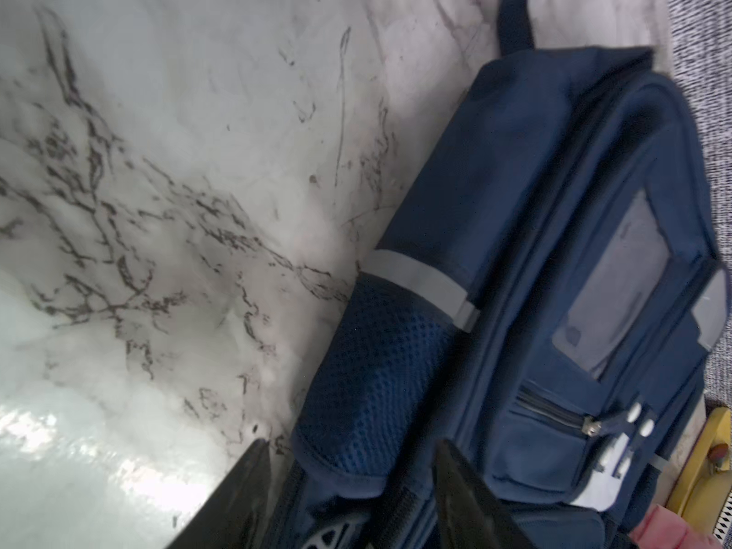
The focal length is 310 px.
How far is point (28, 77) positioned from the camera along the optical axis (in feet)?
0.229

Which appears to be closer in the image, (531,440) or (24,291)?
(24,291)

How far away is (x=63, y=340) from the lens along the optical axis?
82 mm

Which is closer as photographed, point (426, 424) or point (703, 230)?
point (426, 424)

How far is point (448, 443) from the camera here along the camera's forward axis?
0.090 metres

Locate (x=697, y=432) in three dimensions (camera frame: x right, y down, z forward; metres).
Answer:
(0.548, 0.246, 0.553)

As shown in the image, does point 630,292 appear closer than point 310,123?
No

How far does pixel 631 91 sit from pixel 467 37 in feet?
0.222

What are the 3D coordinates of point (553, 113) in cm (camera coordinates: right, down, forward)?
(6.4, -5.2, 11.1)

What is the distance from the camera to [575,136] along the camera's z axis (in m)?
0.116

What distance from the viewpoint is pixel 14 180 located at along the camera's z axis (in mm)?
71

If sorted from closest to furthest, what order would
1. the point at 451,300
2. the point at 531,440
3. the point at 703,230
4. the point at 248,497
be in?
the point at 248,497, the point at 451,300, the point at 531,440, the point at 703,230

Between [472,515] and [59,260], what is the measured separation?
0.396ft

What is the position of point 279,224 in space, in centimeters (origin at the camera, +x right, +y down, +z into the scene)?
(-3.2, -1.7, 11.1)

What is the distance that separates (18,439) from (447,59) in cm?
19.9

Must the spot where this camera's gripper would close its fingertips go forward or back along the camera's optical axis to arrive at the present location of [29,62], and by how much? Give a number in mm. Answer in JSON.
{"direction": "back", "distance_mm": 25}

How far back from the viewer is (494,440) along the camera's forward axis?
11.9 cm

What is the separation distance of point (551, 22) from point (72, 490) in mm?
280

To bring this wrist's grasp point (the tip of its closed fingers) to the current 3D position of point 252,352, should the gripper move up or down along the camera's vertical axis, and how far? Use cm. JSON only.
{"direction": "up", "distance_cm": 2.3}

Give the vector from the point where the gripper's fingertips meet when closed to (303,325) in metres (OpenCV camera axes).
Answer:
(-0.018, -0.031, 0.029)

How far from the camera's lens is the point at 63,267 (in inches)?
3.13

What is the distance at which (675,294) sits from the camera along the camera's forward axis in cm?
23.1

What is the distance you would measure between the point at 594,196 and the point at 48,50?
0.567ft

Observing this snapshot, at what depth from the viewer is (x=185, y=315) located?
3.89 inches

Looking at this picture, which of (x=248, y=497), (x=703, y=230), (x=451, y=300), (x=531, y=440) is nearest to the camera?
(x=248, y=497)

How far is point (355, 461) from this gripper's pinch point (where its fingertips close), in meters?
0.008

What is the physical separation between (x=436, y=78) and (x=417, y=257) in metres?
0.085
